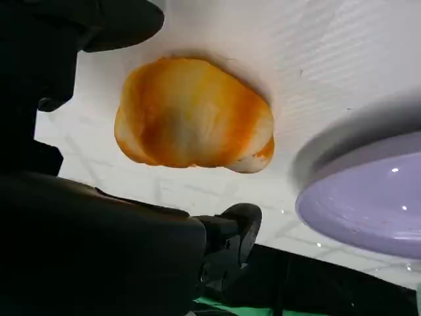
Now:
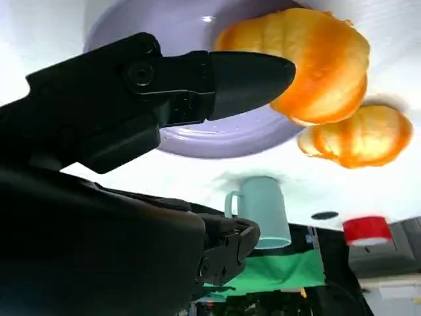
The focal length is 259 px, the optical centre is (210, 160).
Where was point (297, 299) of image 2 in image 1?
out of view
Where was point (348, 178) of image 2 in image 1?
out of view
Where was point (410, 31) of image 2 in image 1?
out of view
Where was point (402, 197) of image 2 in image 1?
out of view
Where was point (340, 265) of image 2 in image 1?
out of view
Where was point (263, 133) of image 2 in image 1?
out of view
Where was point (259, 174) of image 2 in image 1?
out of view
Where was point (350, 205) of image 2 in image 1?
out of view
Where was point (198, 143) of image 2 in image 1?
[399, 239]
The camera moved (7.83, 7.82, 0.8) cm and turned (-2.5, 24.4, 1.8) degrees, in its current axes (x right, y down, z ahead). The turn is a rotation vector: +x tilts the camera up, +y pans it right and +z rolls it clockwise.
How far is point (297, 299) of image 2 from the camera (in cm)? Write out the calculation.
In image 1: out of view, so can't triangulate
Depth by eye ≈ 324.2 cm
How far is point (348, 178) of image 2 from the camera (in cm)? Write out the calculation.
In image 1: out of view, so can't triangulate
Depth by eye ≈ 40.1 cm
